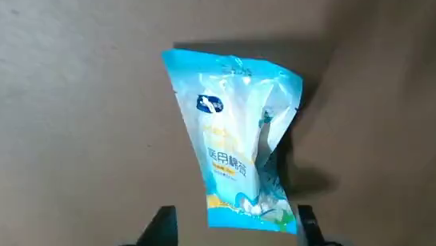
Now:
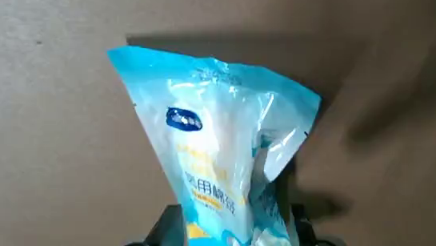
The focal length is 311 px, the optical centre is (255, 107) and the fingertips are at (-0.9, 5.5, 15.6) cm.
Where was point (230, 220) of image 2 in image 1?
[242, 182]
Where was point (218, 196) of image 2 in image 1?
[233, 164]
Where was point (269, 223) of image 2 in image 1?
[272, 189]
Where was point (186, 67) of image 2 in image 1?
[213, 63]
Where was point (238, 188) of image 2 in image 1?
[248, 153]
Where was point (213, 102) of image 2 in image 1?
[231, 90]
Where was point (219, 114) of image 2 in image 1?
[235, 98]
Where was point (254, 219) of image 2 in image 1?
[261, 184]
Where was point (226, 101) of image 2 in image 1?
[240, 88]
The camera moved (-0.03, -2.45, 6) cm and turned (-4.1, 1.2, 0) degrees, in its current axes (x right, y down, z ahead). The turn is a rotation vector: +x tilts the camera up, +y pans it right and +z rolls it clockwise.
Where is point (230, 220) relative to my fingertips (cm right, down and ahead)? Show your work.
Match in image 1: (242, 182)
Lens distortion: small
Corrected for the turn = (242, 182) rotated by (4.1, -1.2, 0) degrees = (236, 159)
Shift in y = 159 - 220 = -61 px
Pixels from centre = 159 - 107 = 52 px
Depth = (focal length × move down - pixels from centre × move ahead) / shift = (311 × (-2.45) - 52 × 6) / (-61) = (-761.95 - 312) / (-61) = -1073.95 / (-61) = 17.6 cm
Right of the camera = (x - centre x) × depth / focal length = (230 - 255) × 17.6 / 311 = -1.4 cm
Down from the camera = (y - centre y) × depth / focal length = (220 - 107) × 17.6 / 311 = 6.4 cm
Offset = (right, down, depth) - fingertips = (-1.4, 6.4, 17.6) - (-0.9, 5.5, 15.6) = (-0.5, 0.9, 2.0) cm
Would the fingertips close on that exact spot? no
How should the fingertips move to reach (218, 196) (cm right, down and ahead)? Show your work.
Match in image 1: (233, 164)
Lens distortion: small
Corrected for the turn = (233, 164) rotated by (4.1, -1.2, 0) degrees = (227, 141)
Shift in y = 141 - 196 = -55 px
Pixels from centre = 141 - 107 = 34 px
Depth = (focal length × move down - pixels from centre × move ahead) / shift = (311 × (-2.45) - 34 × 6) / (-55) = (-761.95 - 204) / (-55) = -965.95 / (-55) = 17.6 cm
Right of the camera = (x - centre x) × depth / focal length = (218 - 255) × 17.6 / 311 = -2.1 cm
Down from the camera = (y - centre y) × depth / focal length = (196 - 107) × 17.6 / 311 = 5.0 cm
Offset = (right, down, depth) - fingertips = (-2.1, 5.0, 17.6) - (-0.9, 5.5, 15.6) = (-1.2, -0.5, 2.0) cm
Would the fingertips close on that exact spot? no
